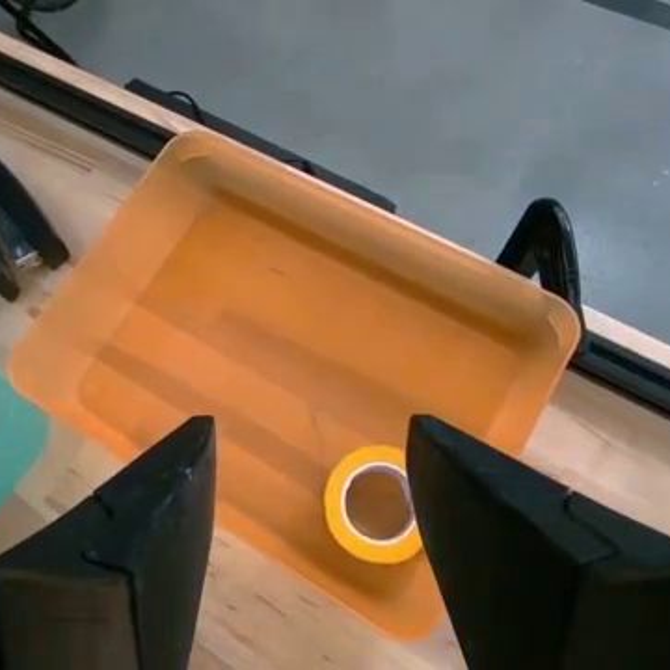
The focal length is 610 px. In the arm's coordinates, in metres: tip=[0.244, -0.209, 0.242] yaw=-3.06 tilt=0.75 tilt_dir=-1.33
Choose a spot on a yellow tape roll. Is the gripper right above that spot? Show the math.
Yellow tape roll: at (375, 503)
Spot straight below the gripper: (345, 529)
Error right in the picture ≈ 0.016 m
Error up in the picture ≈ 0.017 m
Picture right, in the arm's axes = (cos(yaw), sin(yaw)) = (cos(-3.06), sin(-3.06)) = (-0.997, -0.082)
Picture up, in the arm's axes = (-sin(yaw), cos(yaw)) = (0.082, -0.997)
Move = error right × picture right + error up × picture up = 0.016 × (-0.997, -0.082) + 0.017 × (0.082, -0.997) = (-0.015, -0.018) m
Goal = tip + move = (0.244, -0.209) + (-0.015, -0.018) = (0.229, -0.227) m
Length of the move = √((-0.015)² + (-0.018)²) = 0.023 m
Lined up (within 0.02 m)? 0.023 ≥ 0.02, so no
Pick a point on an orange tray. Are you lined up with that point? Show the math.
Orange tray: at (473, 319)
Spot straight below the gripper: (345, 529)
Error right in the picture ≈ 0.083 m
Error up in the picture ≈ 0.124 m
Picture right, in the arm's axes = (cos(yaw), sin(yaw)) = (cos(-3.06), sin(-3.06)) = (-0.997, -0.082)
Picture up, in the arm's axes = (-sin(yaw), cos(yaw)) = (0.082, -0.997)
Move = error right × picture right + error up × picture up = 0.083 × (-0.997, -0.082) + 0.124 × (0.082, -0.997) = (-0.073, -0.130) m
Goal = tip + move = (0.244, -0.209) + (-0.073, -0.130) = (0.171, -0.339) m
Length of the move = √((-0.073)² + (-0.130)²) = 0.149 m
Lined up (within 0.02 m)? 0.149 ≥ 0.02, so no
